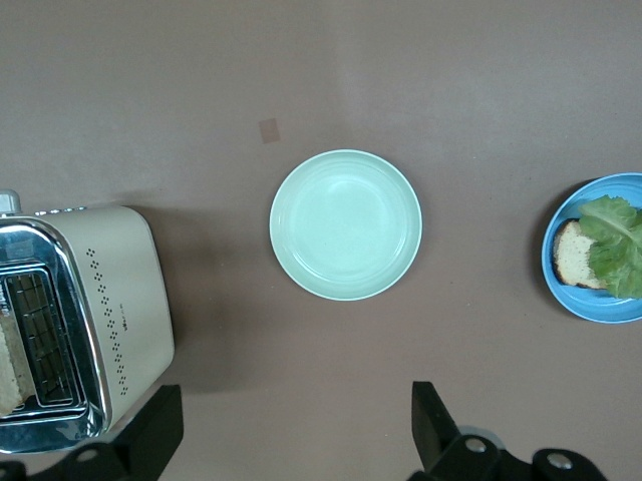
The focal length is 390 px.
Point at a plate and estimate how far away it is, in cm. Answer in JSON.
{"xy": [601, 306], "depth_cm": 52.3}
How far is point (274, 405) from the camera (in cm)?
58.6
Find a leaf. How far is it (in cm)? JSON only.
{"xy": [614, 247], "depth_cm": 48.6}
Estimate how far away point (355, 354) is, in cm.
56.5
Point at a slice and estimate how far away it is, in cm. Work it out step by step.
Position in the image: (570, 257)
Opposite edges: (565, 225), (582, 285)
Apparent size = √((582 - 565)² + (285 - 225)²) = 62 px
Actual size ≈ 8.5 cm
Distance = focal length · actual size / apparent size = 390 · 8.5 / 62 = 53.5 cm
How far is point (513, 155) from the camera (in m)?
0.507
